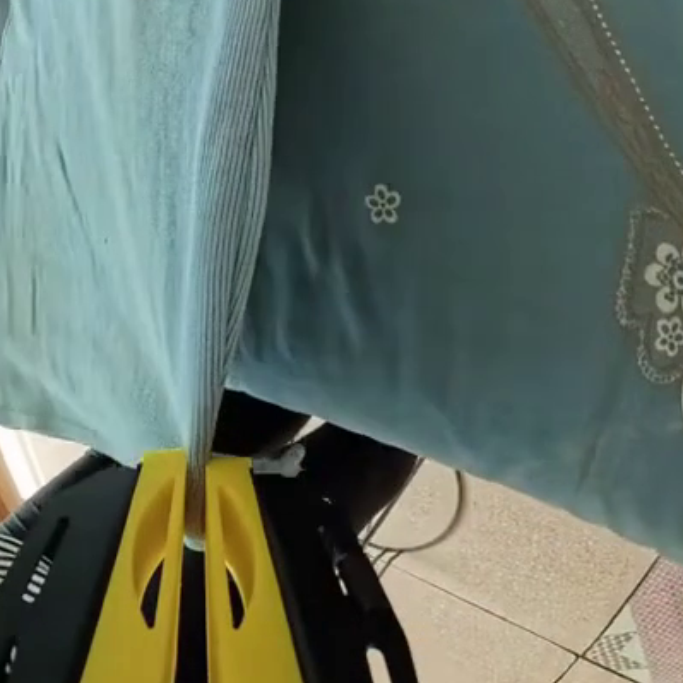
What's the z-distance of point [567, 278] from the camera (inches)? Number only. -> 9.2
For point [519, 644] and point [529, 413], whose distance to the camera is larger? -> point [519, 644]
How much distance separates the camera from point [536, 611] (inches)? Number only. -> 33.8
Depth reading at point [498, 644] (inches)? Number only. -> 36.4
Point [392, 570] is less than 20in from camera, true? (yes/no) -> No
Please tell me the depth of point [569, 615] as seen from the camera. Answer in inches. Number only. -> 32.2
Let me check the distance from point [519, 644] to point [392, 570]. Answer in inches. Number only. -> 13.2
